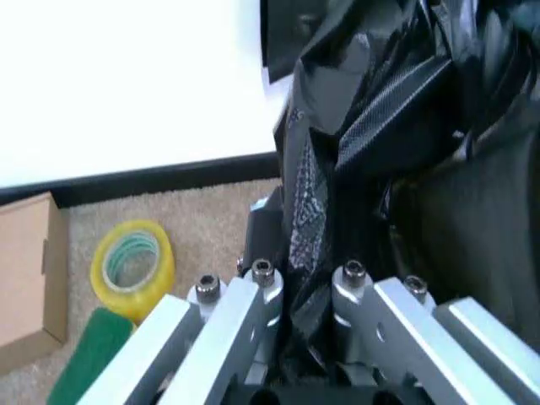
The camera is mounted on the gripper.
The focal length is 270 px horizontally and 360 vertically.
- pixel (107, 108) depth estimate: 41.6 cm.
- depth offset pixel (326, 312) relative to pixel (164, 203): -44.1 cm.
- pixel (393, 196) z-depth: 15.0 cm.
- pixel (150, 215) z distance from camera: 52.3 cm.
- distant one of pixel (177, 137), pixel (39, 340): Pixel (177, 137).
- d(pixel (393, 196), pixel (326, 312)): 7.9 cm.
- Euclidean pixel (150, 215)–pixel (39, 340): 21.5 cm.
